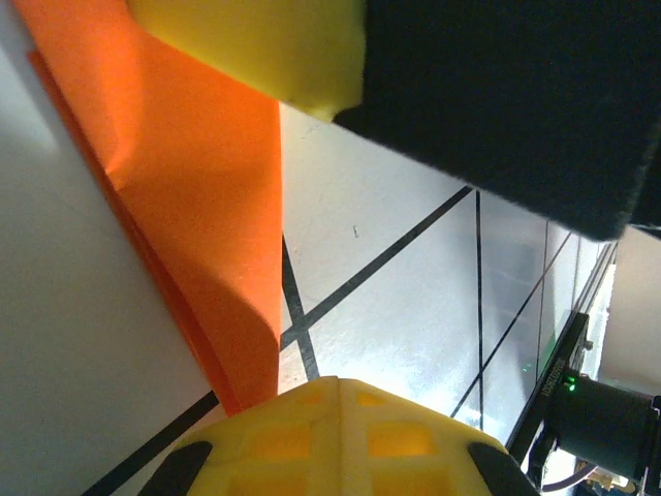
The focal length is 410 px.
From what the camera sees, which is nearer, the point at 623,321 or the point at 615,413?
the point at 615,413

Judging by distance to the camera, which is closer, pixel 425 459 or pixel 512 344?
pixel 425 459

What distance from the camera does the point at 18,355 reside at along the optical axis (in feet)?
0.18

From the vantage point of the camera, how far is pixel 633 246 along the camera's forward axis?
53.9cm

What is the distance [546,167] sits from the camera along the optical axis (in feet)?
0.13

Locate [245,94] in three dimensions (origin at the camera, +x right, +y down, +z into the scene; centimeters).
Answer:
(-1.4, -2.6, 6.9)

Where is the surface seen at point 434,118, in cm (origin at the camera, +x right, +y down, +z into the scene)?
(1.0, -1.3, 4.0)

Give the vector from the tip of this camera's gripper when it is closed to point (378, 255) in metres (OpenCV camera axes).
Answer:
(0.013, -0.033, 0.022)

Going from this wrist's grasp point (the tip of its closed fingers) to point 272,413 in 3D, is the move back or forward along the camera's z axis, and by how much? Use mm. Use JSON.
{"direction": "back", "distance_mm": 20}

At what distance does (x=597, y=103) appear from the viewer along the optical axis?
37mm

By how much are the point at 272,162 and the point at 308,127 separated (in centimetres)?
1.6

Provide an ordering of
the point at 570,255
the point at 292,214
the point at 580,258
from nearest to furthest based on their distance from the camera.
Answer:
the point at 292,214 < the point at 570,255 < the point at 580,258

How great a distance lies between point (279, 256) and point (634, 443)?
1.081 ft

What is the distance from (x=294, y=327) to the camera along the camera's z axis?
0.10 metres

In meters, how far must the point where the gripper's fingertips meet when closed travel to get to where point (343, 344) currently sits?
0.02

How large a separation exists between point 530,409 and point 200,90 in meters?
0.32

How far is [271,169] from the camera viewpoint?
0.248 feet

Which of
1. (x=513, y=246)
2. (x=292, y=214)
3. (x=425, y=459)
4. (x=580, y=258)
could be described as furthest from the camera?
(x=580, y=258)

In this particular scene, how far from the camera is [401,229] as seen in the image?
0.12 metres

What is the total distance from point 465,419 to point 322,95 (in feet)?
0.65

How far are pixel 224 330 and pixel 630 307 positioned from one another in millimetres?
677

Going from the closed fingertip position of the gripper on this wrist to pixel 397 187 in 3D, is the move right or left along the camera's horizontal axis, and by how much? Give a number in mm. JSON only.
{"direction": "right", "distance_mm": 18}

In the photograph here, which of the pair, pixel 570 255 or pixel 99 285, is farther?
pixel 570 255

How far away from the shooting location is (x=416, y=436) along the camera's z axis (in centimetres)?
7.2

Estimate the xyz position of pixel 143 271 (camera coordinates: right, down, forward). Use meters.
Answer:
(-0.030, 0.003, 0.065)

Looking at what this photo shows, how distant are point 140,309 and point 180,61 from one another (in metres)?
0.04

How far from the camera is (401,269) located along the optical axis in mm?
126
